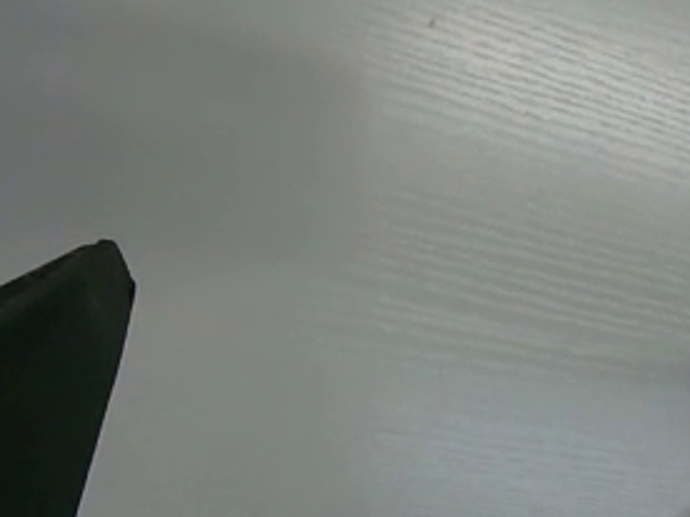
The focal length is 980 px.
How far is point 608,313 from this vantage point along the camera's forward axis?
0.34m

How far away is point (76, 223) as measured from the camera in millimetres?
314

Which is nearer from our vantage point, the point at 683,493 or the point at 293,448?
the point at 293,448

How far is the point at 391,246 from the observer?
0.33 metres

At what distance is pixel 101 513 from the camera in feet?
1.12

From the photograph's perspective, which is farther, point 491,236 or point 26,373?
point 491,236

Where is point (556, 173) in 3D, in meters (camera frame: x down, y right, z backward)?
(-0.029, 0.072, -0.326)

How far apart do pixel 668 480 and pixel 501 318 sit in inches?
3.71

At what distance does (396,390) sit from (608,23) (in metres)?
0.14

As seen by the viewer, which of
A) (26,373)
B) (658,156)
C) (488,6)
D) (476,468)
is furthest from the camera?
(476,468)

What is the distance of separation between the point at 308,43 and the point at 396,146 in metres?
0.04

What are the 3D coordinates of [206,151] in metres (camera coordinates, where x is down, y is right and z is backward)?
(-0.034, -0.043, -0.311)

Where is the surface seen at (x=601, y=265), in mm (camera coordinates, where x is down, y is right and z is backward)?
(3, 90, -337)

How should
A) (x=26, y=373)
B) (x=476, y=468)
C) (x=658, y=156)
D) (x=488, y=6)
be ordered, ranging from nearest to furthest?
(x=26, y=373), (x=488, y=6), (x=658, y=156), (x=476, y=468)

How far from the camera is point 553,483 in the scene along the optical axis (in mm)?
358

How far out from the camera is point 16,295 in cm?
12.3

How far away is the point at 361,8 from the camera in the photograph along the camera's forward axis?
0.30m

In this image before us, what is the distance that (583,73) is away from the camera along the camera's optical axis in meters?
0.32

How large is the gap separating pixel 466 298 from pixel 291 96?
0.297 ft

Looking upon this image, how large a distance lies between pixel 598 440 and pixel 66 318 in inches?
10.40

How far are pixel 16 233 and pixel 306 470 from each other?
122mm

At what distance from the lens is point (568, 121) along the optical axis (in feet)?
1.05
